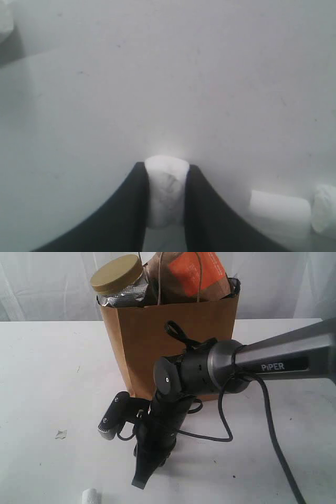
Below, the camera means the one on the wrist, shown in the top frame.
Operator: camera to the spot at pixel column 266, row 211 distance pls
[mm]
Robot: 106 millimeters
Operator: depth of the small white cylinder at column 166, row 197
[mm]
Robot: 110 millimeters
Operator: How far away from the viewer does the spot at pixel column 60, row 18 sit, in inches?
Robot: 4.7 inches
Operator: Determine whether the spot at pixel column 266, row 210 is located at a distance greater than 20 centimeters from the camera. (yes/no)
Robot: No
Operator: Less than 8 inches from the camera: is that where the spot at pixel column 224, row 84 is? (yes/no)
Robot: Yes
